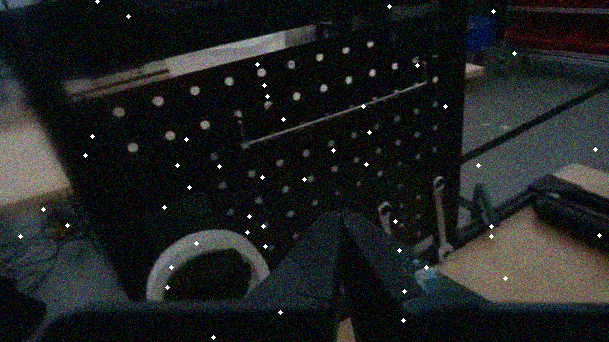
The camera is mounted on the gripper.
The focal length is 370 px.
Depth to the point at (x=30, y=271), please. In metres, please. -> 1.88
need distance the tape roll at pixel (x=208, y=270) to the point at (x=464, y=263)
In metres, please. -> 0.42
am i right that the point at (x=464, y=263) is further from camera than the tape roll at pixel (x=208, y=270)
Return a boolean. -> True
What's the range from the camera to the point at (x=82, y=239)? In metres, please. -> 2.03
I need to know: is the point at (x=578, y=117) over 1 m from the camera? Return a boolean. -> True
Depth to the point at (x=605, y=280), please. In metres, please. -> 0.49
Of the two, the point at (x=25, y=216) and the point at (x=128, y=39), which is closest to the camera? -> point at (x=128, y=39)
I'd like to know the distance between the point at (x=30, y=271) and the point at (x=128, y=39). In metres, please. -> 2.23
